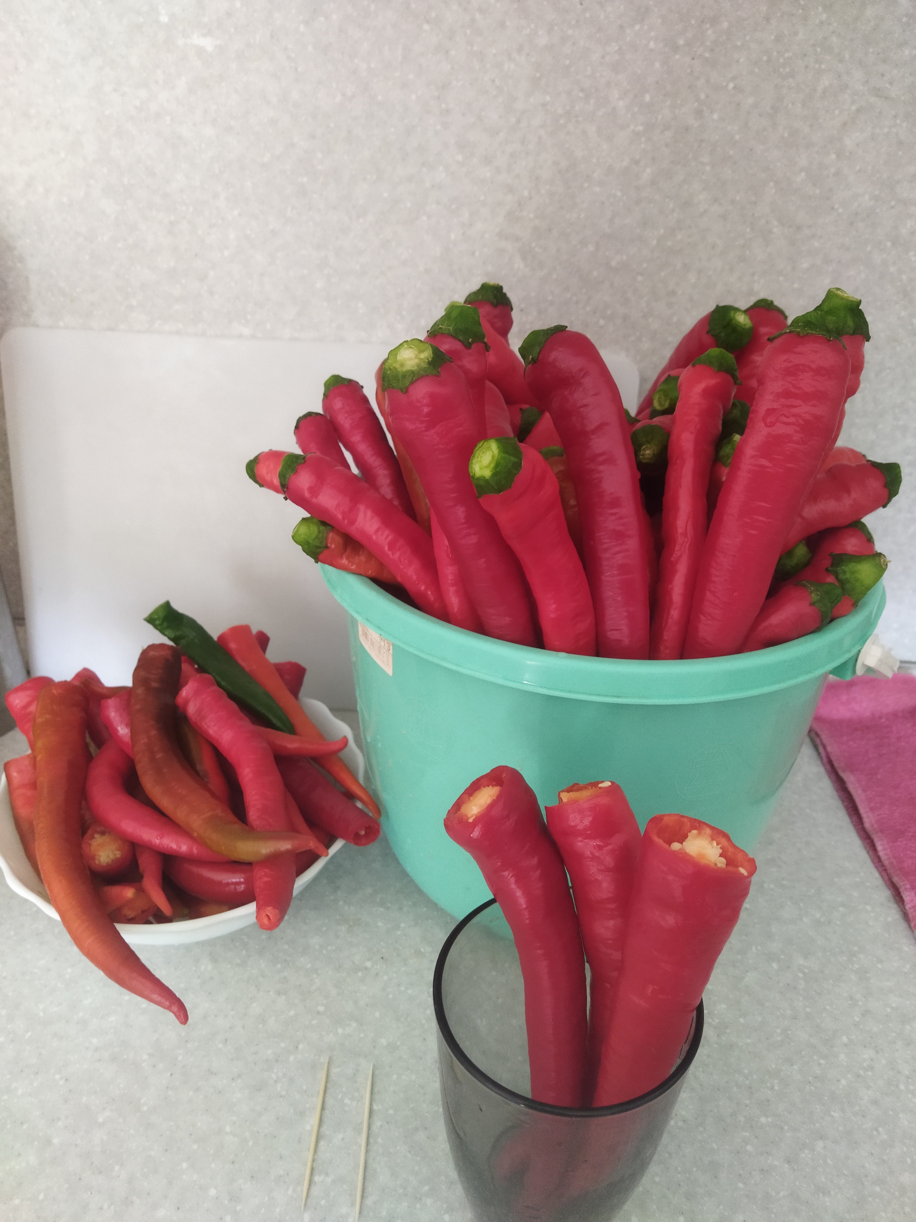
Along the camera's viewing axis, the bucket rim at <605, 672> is 0.32 m out.
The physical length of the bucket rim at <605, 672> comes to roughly 0.17 m.
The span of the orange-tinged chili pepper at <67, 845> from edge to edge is 0.02 m.
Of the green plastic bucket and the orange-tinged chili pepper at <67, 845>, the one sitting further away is the orange-tinged chili pepper.
